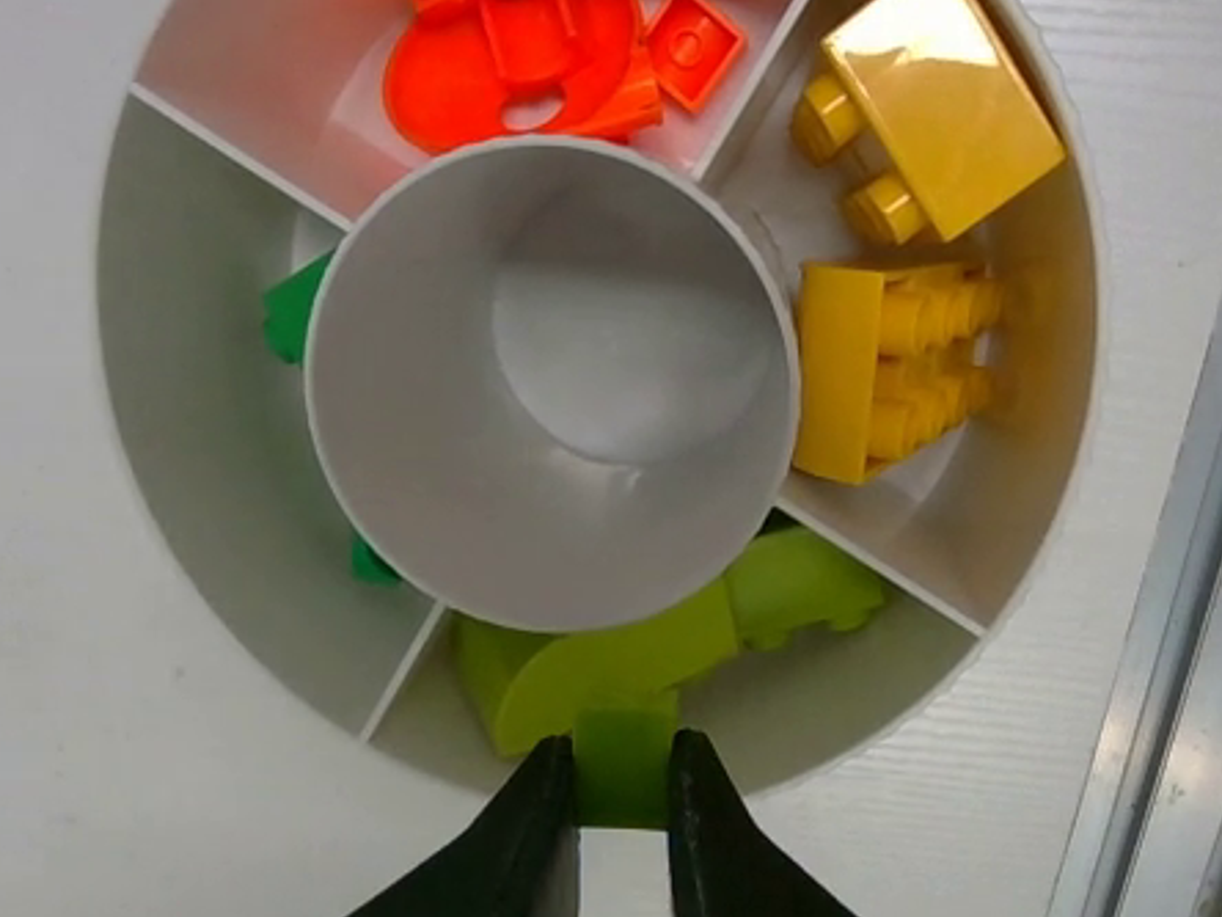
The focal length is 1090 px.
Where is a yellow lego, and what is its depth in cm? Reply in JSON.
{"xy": [920, 72], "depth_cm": 14.2}
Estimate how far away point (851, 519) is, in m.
0.17
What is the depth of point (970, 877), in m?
0.29
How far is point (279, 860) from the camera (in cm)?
31.0
